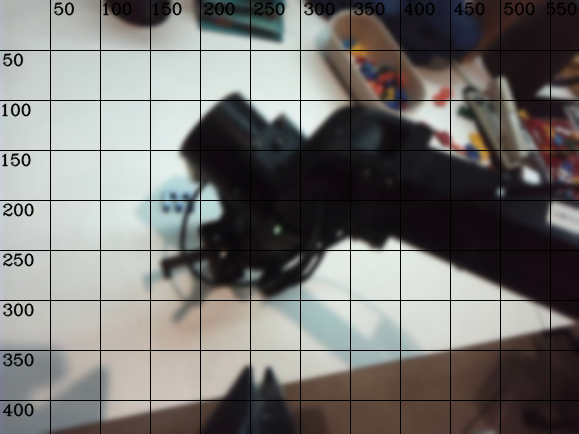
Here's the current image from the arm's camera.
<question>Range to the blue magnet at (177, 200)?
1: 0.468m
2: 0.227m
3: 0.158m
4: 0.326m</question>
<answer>1: 0.468m</answer>
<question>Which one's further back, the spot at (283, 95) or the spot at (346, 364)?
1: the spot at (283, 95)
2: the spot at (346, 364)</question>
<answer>1: the spot at (283, 95)</answer>
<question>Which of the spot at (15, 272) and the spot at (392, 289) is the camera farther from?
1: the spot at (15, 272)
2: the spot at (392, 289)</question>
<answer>2: the spot at (392, 289)</answer>
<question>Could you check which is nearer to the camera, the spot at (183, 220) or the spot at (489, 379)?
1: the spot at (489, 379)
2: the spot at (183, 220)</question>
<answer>2: the spot at (183, 220)</answer>
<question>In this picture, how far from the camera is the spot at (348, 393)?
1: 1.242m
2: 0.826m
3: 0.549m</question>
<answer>1: 1.242m</answer>
